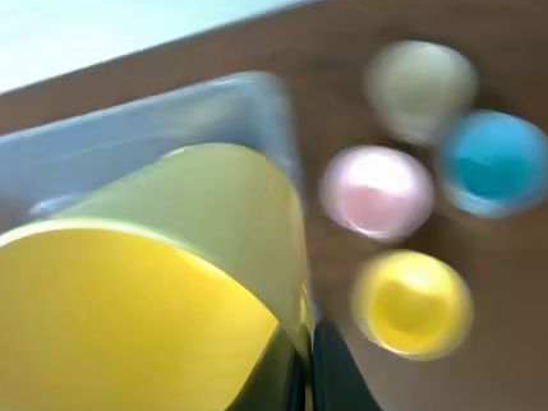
<question>Say the depth of the beige cup at x=420, y=87.</question>
<answer>37.2 cm</answer>
<question>Can you tell how far point x=510, y=333 is from the camera?</question>
<answer>35.3 cm</answer>
<question>What distance is point x=363, y=87 from the camera at?</question>
<answer>46.2 cm</answer>
<question>In this picture, how far from the camera is point x=380, y=276?</question>
<answer>32.4 cm</answer>
<question>What's the depth to point x=471, y=346?</question>
<answer>36.1 cm</answer>
